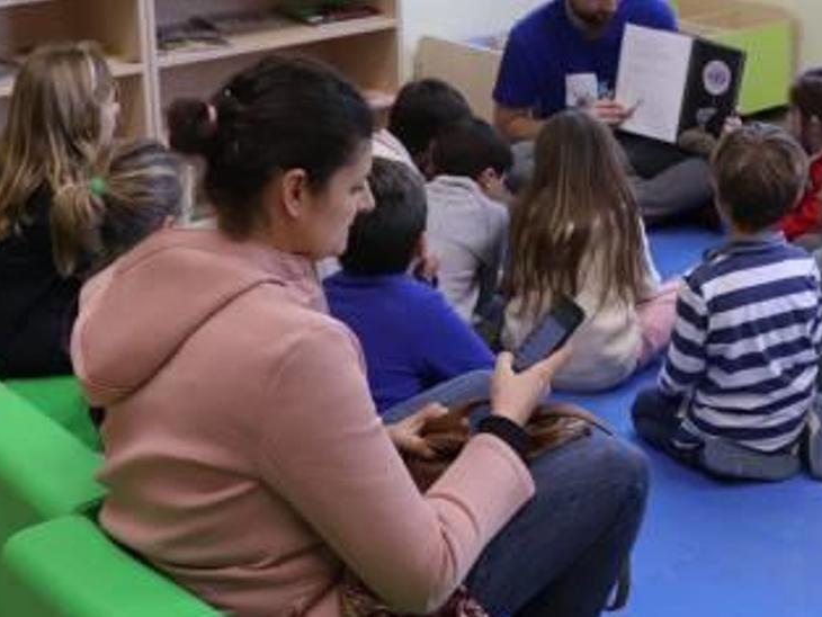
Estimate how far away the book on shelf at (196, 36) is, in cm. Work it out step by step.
Edge pixels: (157, 45), (227, 39)
True span: about 20.6 cm
Apparent span = sqrt((227 - 157)^2 + (45 - 39)^2) = 70 px
Focal length: about 1730 px
Distance from the camera = focal length * true span / apparent span = 1730 * 20.6 / 70 = 509.1 cm
